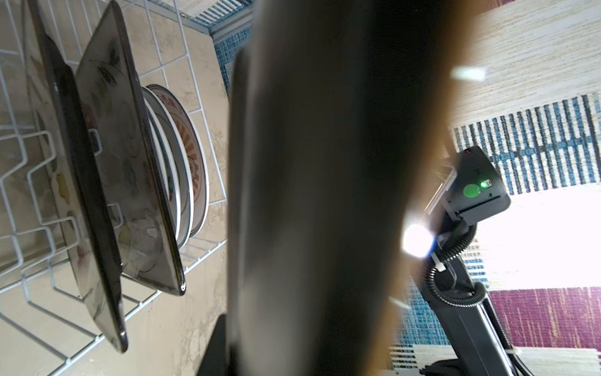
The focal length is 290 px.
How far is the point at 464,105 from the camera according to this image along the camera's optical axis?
0.680m

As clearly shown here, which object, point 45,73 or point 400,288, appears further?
point 45,73

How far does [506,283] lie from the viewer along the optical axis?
745 millimetres

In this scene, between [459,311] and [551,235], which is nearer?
[459,311]

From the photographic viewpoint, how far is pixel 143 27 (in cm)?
49.6

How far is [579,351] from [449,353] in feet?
0.791

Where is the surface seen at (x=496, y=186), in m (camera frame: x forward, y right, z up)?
(0.336, 0.200, 0.004)

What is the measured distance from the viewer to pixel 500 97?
66.0 centimetres

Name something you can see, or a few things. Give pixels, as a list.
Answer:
- square plates (110, 167)
- held plate (328, 185)

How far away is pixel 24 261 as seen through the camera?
272 millimetres

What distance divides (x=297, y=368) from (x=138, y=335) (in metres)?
0.436

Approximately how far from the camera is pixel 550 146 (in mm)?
659

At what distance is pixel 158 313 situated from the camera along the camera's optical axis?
429mm

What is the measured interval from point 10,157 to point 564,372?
109.3 centimetres

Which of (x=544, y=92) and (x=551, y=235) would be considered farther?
(x=551, y=235)

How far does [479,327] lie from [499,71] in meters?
0.495

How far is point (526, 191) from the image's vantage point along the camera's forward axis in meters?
0.689

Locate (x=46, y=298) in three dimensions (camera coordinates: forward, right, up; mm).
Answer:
(287, -283, -116)
